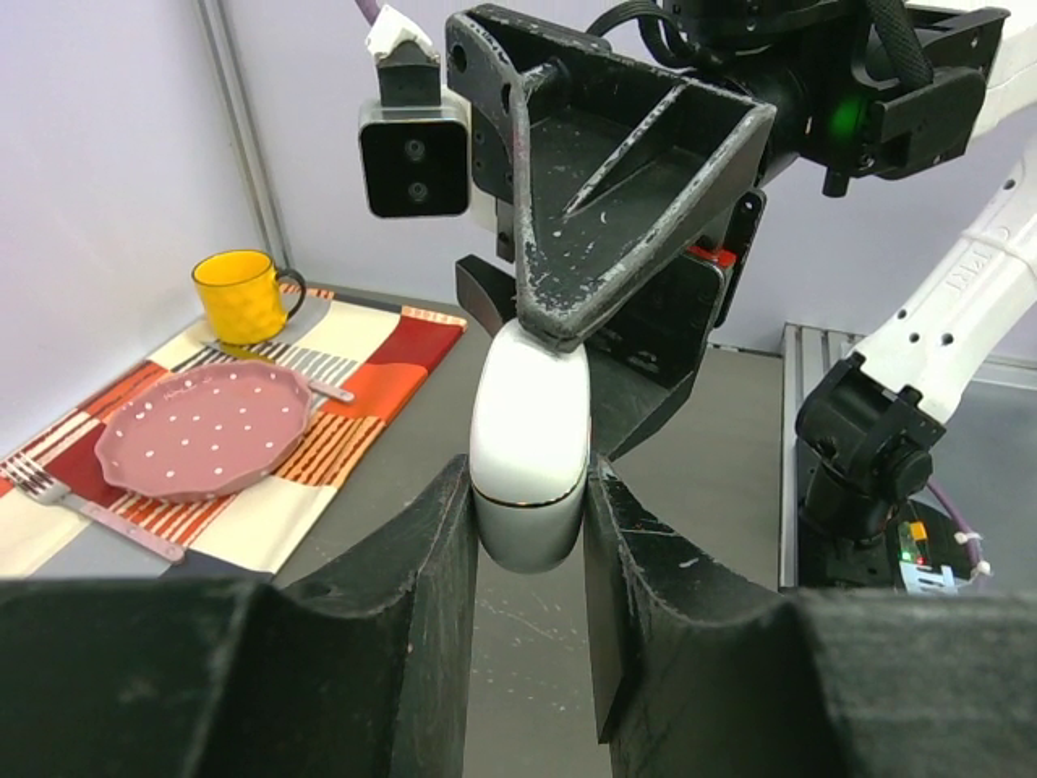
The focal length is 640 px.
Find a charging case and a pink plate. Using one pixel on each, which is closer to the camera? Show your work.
Charging case: at (530, 417), depth ≈ 11.5 cm
Pink plate: at (214, 428), depth ≈ 62.3 cm
Compare the depths: 11.5 < 62.3
Answer: charging case
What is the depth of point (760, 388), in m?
0.682
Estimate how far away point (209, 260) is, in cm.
74.1
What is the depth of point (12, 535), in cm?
52.9
